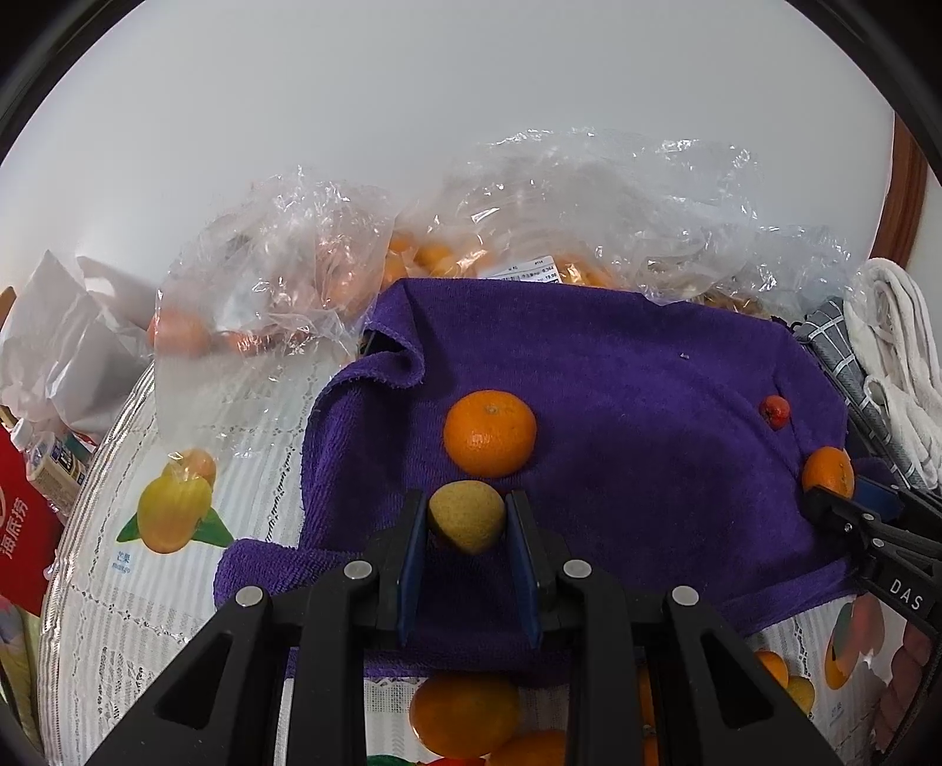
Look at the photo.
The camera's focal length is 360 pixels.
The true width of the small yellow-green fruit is 0.024 m.
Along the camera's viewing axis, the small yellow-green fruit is 0.106 m out.
